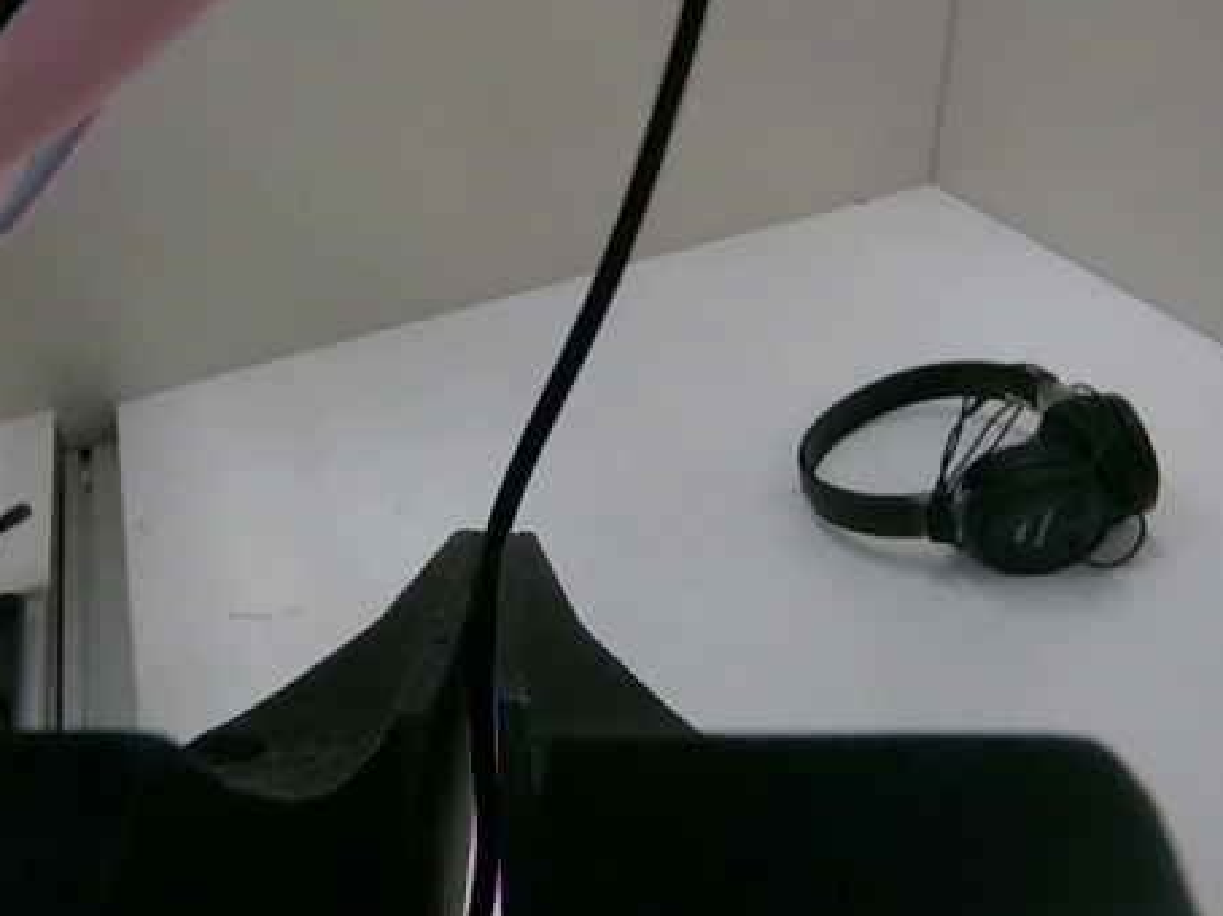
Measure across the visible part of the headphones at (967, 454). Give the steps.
Physical size: about 18.0 cm
Endpoints: (823, 417), (1154, 504)
Size in pixels = sqrt((1154 - 823)^2 + (504 - 417)^2) = 342 px
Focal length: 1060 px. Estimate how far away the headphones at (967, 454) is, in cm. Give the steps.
Depth = focal length * physical size / size in pixels = 1060 * 18.0 / 342 = 55.8 cm
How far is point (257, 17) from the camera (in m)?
0.665
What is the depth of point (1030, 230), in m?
0.818
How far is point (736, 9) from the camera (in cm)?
77.7
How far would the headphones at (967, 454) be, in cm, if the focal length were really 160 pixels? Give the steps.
Depth = focal length * physical size / size in pixels = 160 * 18.0 / 342 = 8.4 cm
